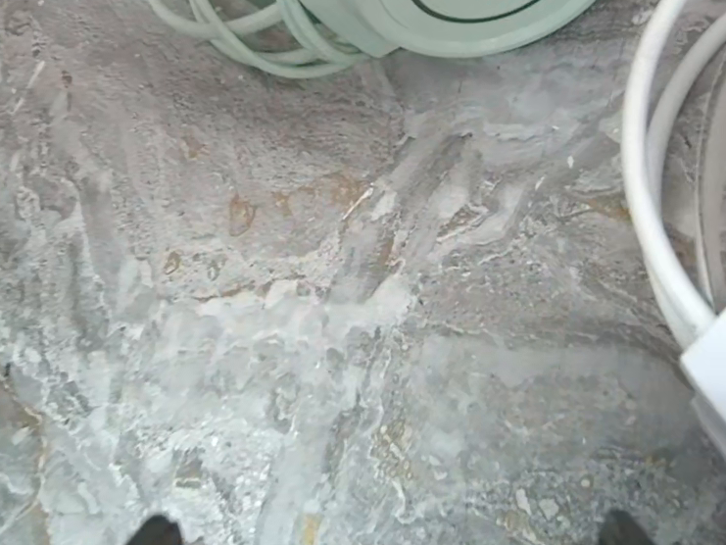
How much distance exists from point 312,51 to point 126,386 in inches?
5.37

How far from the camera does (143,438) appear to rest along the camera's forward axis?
0.821 ft

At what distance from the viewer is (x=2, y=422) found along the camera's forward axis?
279 millimetres

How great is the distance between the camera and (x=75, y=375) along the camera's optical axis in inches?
10.65

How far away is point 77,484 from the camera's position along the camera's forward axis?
0.256m

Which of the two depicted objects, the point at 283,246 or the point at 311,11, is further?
the point at 283,246

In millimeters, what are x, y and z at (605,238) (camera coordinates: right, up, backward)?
(75, 11, -202)

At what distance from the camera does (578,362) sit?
19.7 cm

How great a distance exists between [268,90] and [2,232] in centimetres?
14.3

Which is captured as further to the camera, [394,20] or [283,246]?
[283,246]

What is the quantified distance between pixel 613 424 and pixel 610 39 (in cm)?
11.9

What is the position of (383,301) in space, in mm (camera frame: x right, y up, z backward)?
(7, -8, -226)

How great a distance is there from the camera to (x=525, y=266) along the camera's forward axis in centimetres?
21.0

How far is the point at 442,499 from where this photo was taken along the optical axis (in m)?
0.203

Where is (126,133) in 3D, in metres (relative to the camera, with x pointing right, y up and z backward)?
(-0.107, 0.060, -0.296)

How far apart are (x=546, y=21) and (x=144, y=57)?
0.193 metres

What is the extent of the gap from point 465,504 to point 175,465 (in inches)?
4.07

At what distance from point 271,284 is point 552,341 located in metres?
0.102

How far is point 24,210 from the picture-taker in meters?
0.310

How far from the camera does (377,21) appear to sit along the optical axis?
201 mm

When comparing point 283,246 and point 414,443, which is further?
point 283,246
